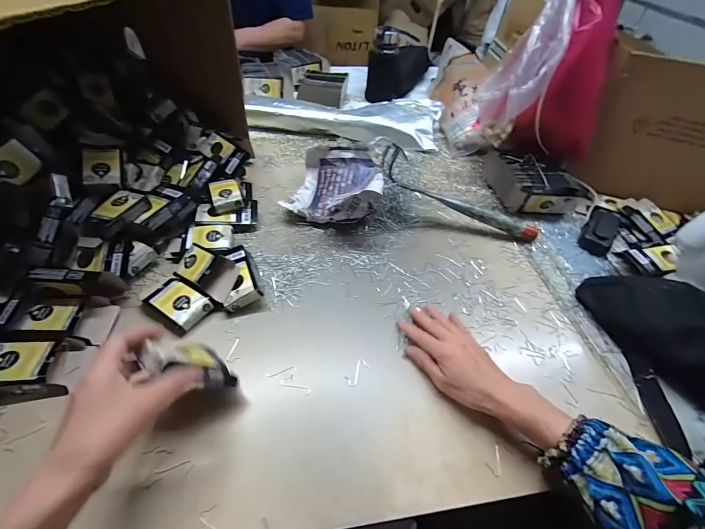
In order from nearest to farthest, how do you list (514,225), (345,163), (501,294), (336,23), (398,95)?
1. (501,294)
2. (514,225)
3. (345,163)
4. (398,95)
5. (336,23)

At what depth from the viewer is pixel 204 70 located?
2.025 ft

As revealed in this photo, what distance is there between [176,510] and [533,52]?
2.443 feet

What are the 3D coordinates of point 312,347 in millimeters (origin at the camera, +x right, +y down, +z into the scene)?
(-52, 109, 427)

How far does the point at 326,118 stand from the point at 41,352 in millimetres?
647

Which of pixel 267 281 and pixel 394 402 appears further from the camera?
pixel 267 281

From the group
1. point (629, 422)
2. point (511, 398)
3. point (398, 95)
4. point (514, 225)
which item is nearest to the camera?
point (511, 398)

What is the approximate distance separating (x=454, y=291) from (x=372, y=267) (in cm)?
13.2

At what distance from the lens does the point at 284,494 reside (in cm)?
32.2

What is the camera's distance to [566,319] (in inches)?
18.73

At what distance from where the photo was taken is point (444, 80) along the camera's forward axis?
2.782 ft

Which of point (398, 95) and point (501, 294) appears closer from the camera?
point (501, 294)

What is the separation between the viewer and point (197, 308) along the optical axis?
42.9cm

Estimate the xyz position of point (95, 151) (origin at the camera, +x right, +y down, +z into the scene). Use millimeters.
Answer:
(-377, -165, 478)

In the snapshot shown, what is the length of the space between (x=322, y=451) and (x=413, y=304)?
226 mm

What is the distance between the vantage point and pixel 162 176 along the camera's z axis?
1.787ft

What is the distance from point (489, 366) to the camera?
1.220 feet

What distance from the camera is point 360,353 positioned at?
0.425 metres

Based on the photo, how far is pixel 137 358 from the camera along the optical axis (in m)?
0.316

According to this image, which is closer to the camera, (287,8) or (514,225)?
(514,225)

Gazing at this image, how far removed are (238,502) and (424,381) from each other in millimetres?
232

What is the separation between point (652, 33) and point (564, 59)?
1.933 m

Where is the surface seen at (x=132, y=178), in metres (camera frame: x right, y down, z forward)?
(-0.354, -0.138, 0.525)
